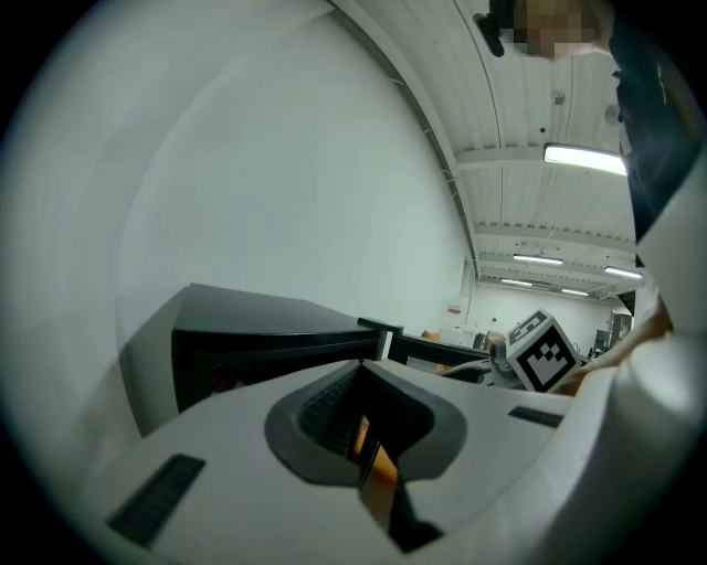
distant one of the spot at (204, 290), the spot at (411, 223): spot at (411, 223)
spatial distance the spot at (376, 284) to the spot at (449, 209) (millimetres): 1783
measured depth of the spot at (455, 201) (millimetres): 2230
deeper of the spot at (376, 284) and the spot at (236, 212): spot at (376, 284)
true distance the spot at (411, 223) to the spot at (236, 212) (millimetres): 1101
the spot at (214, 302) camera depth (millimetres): 227
